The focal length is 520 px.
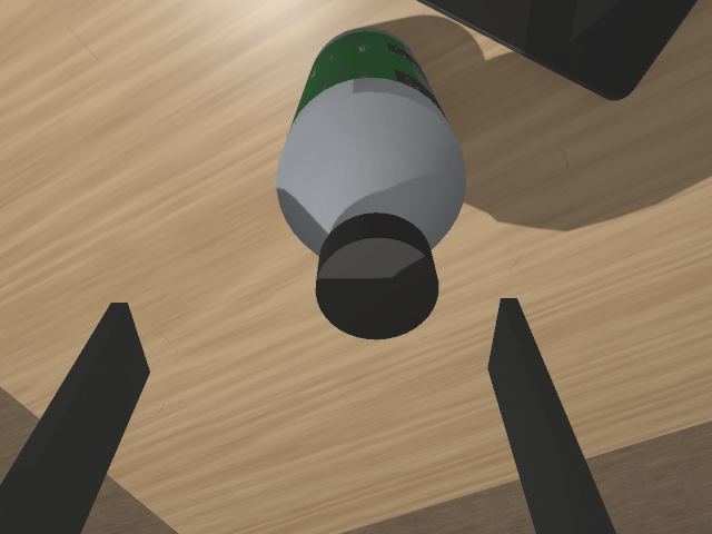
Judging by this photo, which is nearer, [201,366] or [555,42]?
[555,42]

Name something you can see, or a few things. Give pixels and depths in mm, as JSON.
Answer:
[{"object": "bottle", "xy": [371, 176], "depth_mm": 144}]

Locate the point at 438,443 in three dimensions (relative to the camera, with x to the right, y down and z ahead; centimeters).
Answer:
(7.3, 15.5, 46.0)

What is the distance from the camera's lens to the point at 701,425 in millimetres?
1640

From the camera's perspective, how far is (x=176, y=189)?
13.12 inches

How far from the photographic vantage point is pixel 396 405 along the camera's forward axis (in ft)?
1.428

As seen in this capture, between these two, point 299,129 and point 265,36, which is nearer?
point 299,129

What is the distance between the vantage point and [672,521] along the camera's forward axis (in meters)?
1.908

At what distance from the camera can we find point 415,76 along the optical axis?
20.7 cm

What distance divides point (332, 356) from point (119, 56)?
24.7 cm

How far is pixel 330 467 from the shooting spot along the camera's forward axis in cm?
47.8

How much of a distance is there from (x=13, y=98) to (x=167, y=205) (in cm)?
10.2

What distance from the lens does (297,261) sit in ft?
1.186

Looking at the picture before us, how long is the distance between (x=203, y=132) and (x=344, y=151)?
191mm

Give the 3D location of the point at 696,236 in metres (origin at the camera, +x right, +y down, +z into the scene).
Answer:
(0.228, -0.020, 0.350)

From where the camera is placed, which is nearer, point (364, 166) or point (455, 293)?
point (364, 166)

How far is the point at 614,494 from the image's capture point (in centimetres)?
182.6

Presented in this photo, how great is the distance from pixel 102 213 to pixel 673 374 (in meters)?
0.441
